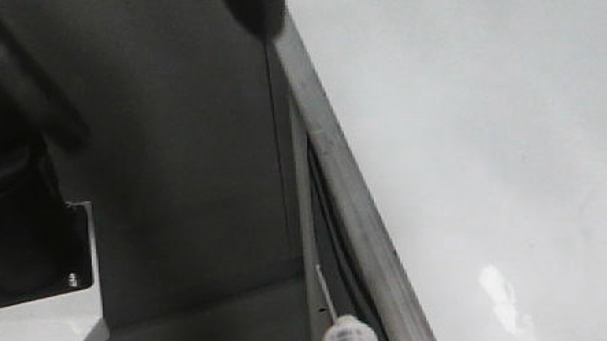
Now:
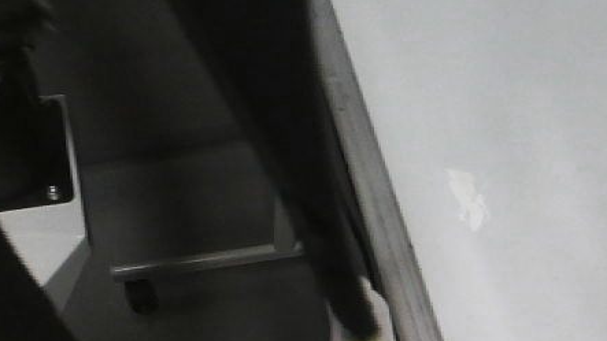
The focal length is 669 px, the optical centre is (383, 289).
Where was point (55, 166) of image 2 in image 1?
[77, 256]
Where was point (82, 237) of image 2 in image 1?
[100, 318]
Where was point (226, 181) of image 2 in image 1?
[266, 320]
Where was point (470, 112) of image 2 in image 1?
[432, 118]
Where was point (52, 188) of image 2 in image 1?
[73, 275]
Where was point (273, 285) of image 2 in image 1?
out of view
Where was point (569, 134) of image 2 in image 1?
[524, 113]
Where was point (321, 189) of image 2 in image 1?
moved
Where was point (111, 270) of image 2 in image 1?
out of view
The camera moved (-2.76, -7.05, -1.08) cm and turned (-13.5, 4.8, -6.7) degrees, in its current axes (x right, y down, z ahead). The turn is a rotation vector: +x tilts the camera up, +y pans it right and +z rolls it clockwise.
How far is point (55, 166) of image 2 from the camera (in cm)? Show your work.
Same point in image 1: (77, 256)
Lens distortion: small
With the camera's turn undone = (77, 256) rotated by (13.5, -4.8, 6.7) degrees = (5, 45)
Shift in y = 45 − 166 = -121 px
Pixels from centre = 45 − 289 = -244 px
Depth = (focal length × move down − pixels from centre × move ahead) / shift = (669 × (-7.05) − (-244) × (-1.08)) / (-121) = (-4716.45 − 263.52) / (-121) = -4979.97 / (-121) = 41.2 cm
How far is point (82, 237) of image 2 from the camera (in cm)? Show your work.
Same point in image 1: (100, 318)
Lens distortion: small
With the camera's turn undone = (100, 318) rotated by (13.5, -4.8, 6.7) degrees = (31, 118)
Shift in y = 118 − 237 = -119 px
Pixels from centre = 118 − 289 = -171 px
Depth = (focal length × move down − pixels from centre × move ahead) / shift = (669 × (-7.05) − (-171) × (-1.08)) / (-119) = (-4716.45 − 184.68) / (-119) = -4901.13 / (-119) = 41.2 cm
